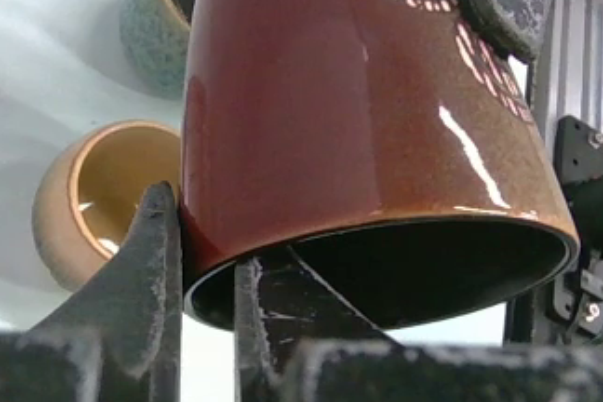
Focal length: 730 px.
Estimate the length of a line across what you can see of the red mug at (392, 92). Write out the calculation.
Physical size ≈ 6.0 cm
Opposite edges: (187, 92), (520, 92)
Size in the image = 520 - 187 = 333 px
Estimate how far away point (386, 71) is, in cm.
11.6
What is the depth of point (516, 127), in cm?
11.9
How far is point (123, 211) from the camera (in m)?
0.45
